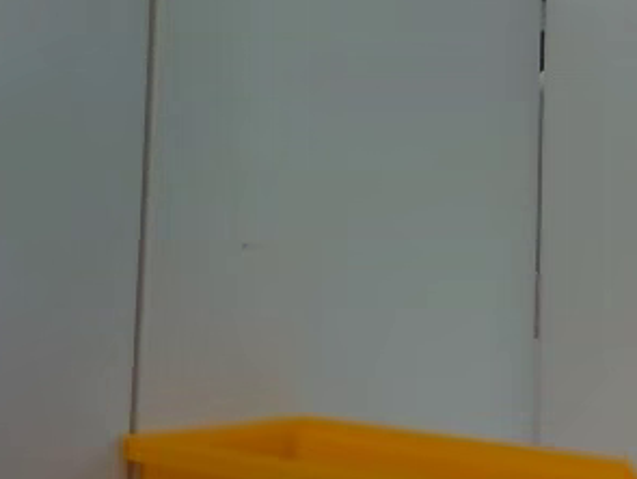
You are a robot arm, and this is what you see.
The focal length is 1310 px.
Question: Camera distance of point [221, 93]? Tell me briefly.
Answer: 65.7 cm, roughly.

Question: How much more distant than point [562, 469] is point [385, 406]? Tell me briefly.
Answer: By about 16.3 cm.

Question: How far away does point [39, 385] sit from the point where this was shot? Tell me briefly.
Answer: 56.4 cm or so.

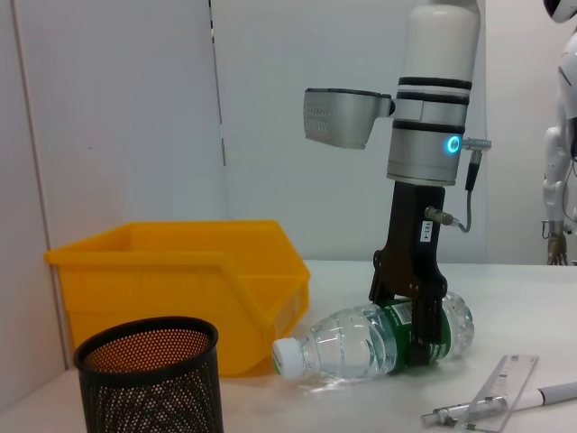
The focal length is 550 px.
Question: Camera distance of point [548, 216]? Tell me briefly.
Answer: 216.6 cm, roughly.

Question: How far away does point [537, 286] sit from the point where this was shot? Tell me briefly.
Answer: 67.9 cm or so.

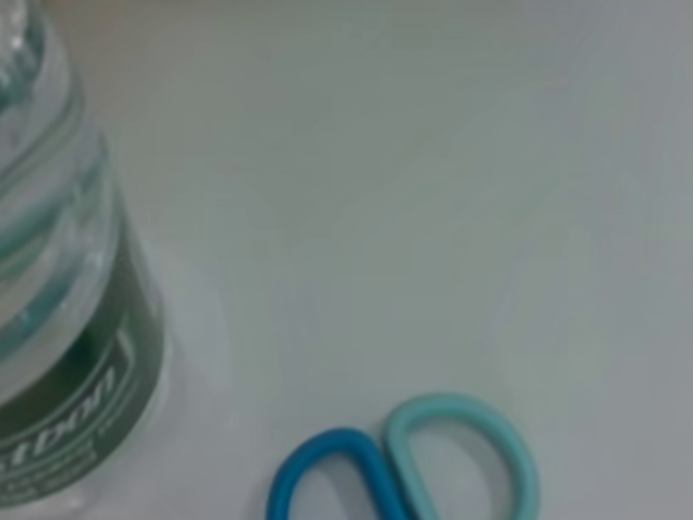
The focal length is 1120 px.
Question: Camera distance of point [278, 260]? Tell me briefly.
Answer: 24.3 cm, roughly.

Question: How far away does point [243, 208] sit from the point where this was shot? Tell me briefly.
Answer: 24.7 cm or so.

